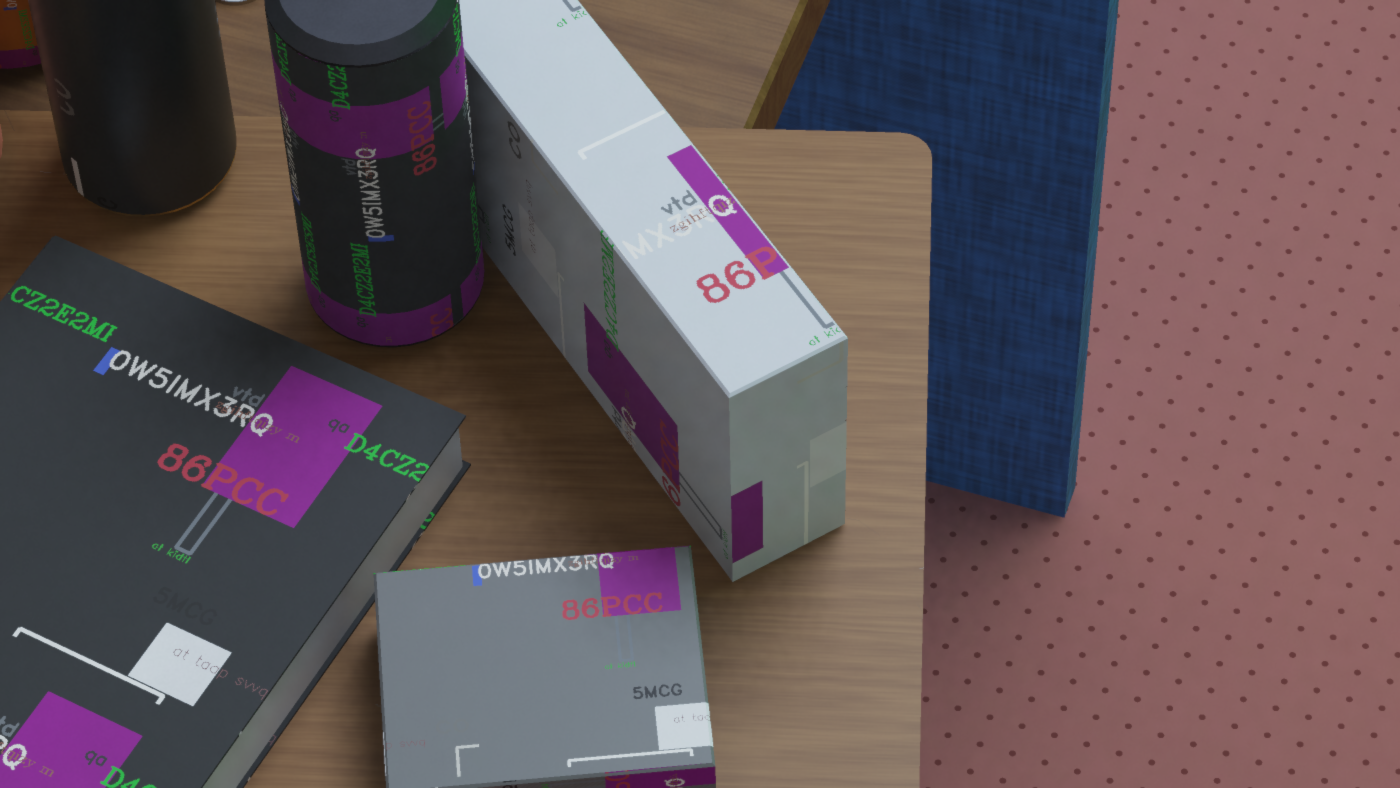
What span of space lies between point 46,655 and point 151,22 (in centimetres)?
18.6

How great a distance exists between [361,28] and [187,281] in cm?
15.0

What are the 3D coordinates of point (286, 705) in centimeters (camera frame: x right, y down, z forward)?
(-11.4, 8.6, 120.3)

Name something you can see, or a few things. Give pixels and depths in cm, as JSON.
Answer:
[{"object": "can", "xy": [380, 163], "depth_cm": 121.0}]

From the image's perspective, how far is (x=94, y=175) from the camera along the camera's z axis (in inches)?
51.10

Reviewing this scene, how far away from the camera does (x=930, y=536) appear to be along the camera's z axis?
2239 mm

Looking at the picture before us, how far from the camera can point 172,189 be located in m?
1.301

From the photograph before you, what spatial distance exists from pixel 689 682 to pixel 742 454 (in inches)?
2.50

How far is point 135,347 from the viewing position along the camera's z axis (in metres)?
1.253

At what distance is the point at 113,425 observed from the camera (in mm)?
1237

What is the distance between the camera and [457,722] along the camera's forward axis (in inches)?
46.16

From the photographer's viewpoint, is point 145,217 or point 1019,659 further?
point 1019,659

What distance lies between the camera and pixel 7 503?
4.008 ft

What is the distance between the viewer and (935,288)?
2.129 metres

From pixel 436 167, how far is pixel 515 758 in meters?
0.172

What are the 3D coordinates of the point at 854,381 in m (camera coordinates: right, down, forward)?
(0.045, -0.004, 1.272)

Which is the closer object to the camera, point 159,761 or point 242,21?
point 159,761

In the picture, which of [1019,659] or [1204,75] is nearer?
[1019,659]
